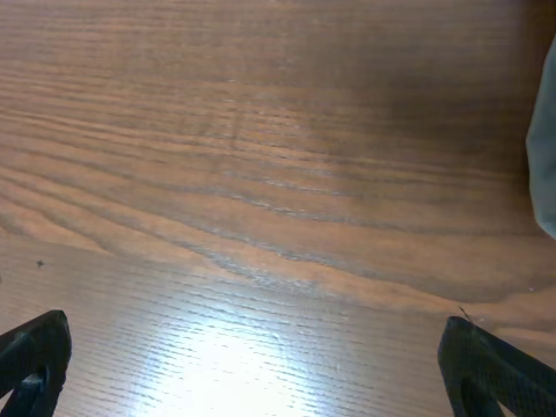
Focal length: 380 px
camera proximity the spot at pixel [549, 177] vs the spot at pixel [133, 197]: the spot at pixel [549, 177]
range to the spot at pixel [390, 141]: 23.1 cm
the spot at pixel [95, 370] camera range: 25.3 cm
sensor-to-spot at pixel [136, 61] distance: 26.3 cm
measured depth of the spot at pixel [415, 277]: 22.4 cm
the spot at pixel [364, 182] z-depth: 23.2 cm
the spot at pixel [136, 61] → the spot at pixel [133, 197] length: 9.8 cm
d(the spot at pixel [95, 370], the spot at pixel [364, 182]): 22.1 cm
